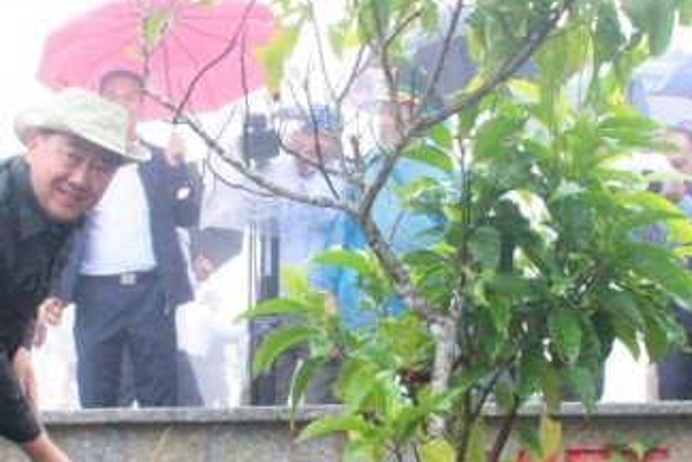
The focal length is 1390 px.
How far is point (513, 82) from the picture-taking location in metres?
3.49

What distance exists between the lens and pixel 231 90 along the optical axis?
818 cm

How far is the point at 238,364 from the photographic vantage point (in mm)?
12600

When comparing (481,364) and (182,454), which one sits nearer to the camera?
(481,364)

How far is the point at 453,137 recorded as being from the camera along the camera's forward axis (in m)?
3.46

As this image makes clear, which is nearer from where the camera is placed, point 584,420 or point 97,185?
point 97,185

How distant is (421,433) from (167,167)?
400cm

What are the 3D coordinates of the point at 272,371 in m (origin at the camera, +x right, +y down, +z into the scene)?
(-0.38, 0.73, 7.21)

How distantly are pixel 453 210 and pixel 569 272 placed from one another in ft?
1.07

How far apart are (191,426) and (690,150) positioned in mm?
2819

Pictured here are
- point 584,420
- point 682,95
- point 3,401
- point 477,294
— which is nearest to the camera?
point 477,294

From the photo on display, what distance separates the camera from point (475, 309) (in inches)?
133

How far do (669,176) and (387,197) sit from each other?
96.2 inches

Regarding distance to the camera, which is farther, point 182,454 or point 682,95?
point 682,95

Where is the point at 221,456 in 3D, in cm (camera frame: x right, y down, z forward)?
(-54, 97, 595)

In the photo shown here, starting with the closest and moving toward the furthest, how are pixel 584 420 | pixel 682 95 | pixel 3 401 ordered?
pixel 3 401 < pixel 584 420 < pixel 682 95

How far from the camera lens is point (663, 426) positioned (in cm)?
583

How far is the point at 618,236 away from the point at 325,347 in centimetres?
77

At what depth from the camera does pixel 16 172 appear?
410cm

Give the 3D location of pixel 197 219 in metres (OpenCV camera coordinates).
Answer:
(-0.77, -0.06, 7.25)

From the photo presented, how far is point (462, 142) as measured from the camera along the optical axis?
342cm

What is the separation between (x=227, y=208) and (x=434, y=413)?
4208 millimetres

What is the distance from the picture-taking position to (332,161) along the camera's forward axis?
7.12m
